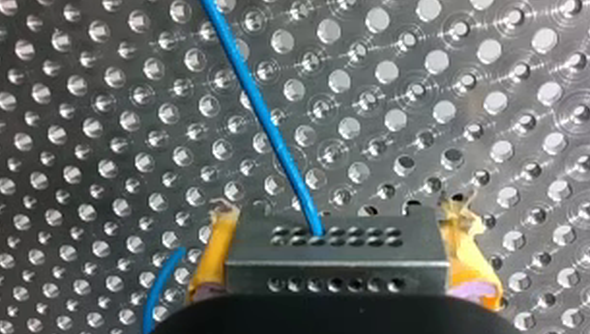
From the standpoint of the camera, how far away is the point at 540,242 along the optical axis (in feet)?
0.79

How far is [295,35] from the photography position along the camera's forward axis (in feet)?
0.79

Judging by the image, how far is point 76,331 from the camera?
12.81 inches

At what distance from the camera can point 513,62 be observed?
8.70 inches

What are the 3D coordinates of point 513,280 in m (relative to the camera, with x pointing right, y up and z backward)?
(0.097, -0.050, -0.249)

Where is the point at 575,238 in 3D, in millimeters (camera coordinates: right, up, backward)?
(118, -30, -235)

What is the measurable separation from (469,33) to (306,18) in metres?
0.06

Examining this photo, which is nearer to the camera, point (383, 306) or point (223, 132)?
point (383, 306)

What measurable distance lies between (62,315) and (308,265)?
26.0 cm

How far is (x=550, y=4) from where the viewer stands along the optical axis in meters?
0.21

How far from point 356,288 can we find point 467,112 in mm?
140

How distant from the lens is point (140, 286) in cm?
30.4

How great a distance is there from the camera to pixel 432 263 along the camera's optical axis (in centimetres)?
10.8

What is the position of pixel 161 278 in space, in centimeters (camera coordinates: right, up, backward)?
(-6.6, -5.6, -29.2)

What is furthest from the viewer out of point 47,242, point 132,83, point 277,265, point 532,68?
point 47,242

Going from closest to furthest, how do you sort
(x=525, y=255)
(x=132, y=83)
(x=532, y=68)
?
(x=532, y=68) < (x=525, y=255) < (x=132, y=83)

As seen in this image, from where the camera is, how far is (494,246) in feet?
0.81

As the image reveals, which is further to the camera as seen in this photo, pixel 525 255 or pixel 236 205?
pixel 236 205

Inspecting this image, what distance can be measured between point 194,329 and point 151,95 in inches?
7.81

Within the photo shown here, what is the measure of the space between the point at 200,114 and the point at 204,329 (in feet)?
0.62

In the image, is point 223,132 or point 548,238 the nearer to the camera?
point 548,238

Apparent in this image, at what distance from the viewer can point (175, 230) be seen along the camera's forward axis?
28.7 cm

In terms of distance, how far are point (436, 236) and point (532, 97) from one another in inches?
5.19
